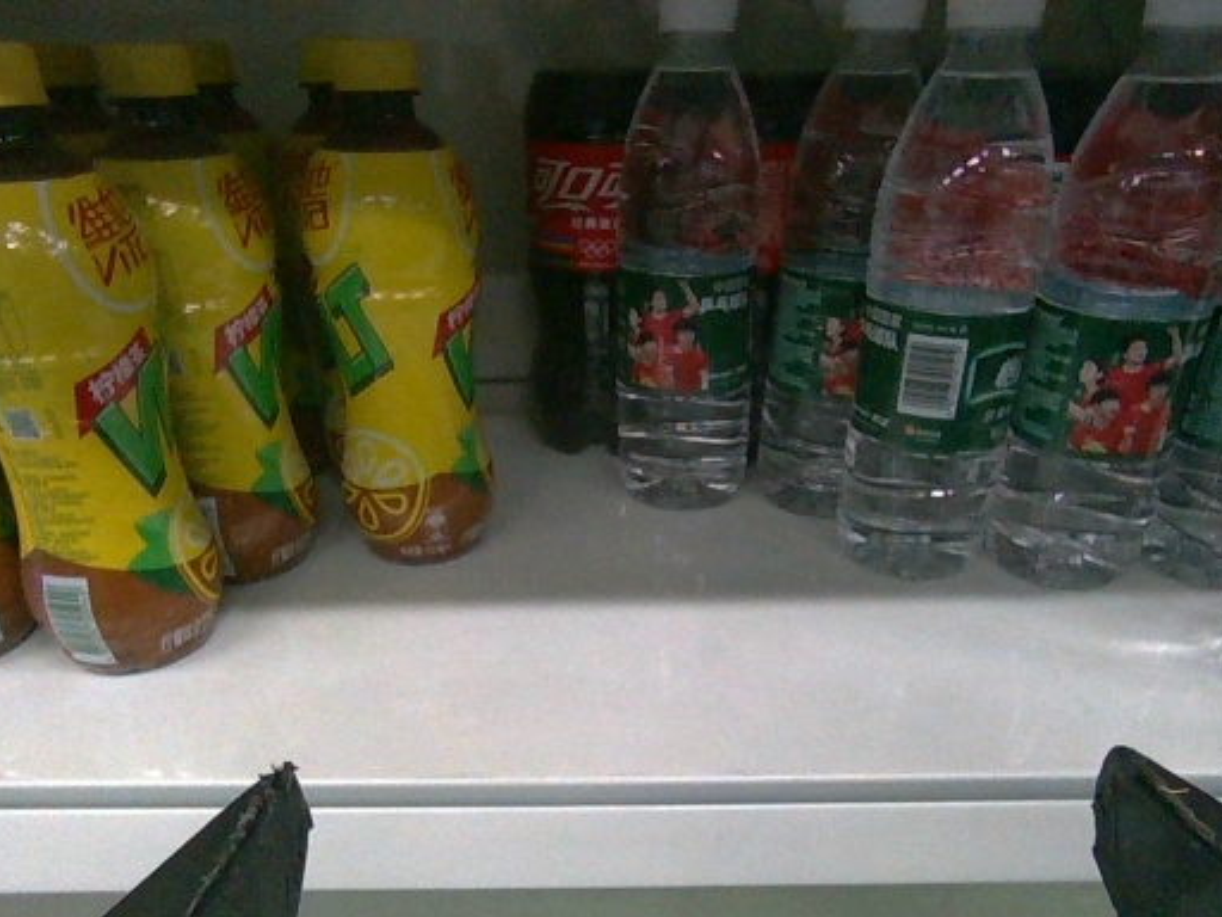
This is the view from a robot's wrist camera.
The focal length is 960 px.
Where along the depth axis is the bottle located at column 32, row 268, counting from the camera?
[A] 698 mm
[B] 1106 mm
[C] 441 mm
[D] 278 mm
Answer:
D
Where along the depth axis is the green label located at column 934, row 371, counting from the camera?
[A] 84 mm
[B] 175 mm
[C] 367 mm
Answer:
C
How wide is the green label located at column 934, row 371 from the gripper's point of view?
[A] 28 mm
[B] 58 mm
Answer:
B
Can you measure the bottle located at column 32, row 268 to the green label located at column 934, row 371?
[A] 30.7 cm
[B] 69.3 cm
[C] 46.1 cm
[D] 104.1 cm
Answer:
A
